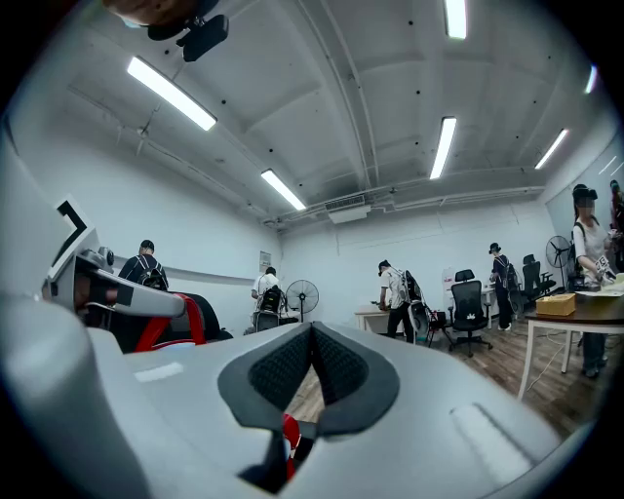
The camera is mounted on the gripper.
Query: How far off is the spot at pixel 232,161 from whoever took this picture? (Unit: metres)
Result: 2.26
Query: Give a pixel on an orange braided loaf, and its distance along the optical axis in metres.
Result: No orange braided loaf in this image.
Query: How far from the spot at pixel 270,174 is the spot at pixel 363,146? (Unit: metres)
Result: 1.80
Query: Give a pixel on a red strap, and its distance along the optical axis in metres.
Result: 194,317, 0.16m
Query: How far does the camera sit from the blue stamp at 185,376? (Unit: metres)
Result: No blue stamp visible.
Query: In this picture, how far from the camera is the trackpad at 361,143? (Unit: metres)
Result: Not found.
